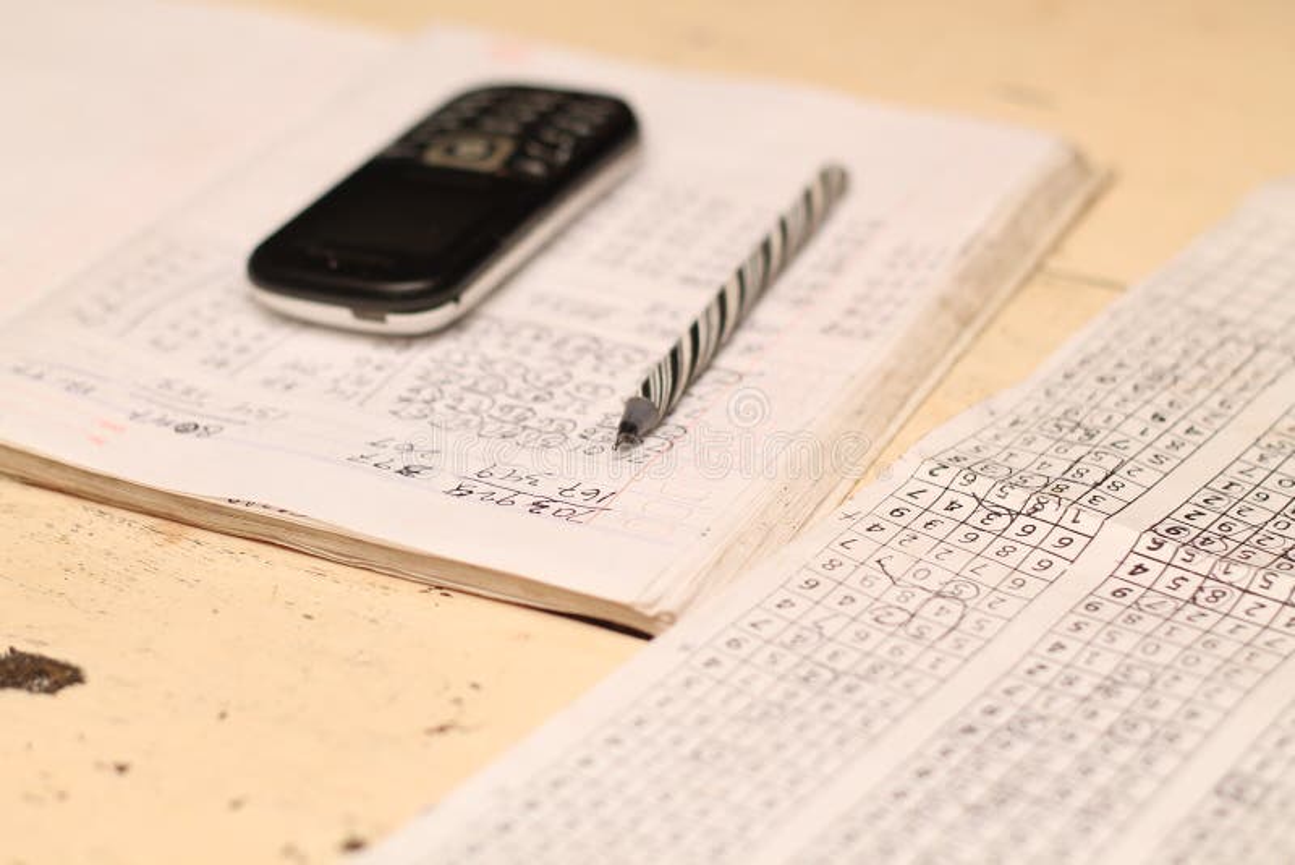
**Question:** Which has the larger distance to the camera, point column 1161, row 114 or the black mobile phone at pixel column 445, row 208?
**Answer:** point column 1161, row 114

**Question:** Estimate the distance from the camera to the phone keypad. Answer in metres. A rough figure will do. Number only.
**Answer:** 0.57

**Question:** Which of the two, the phone button at pixel column 468, row 151 or point column 363, row 566, is further from the camera?
**Answer:** phone button at pixel column 468, row 151

**Question:** If I'm looking through this camera, how far away is the silver phone trim? Answer in metres. A rough figure will do. Number only.
**Answer:** 0.54

**Question:** How far off is point column 834, row 200 from whoever took this picture? Answer in metres. A rough figure will do. Number only.
**Answer:** 0.57

**Question:** Give me the direct distance from the pen at pixel column 730, row 308 to the phone button at pixel column 468, row 151. Answer in metres. A rough figure will do. Number only.
**Answer:** 0.08

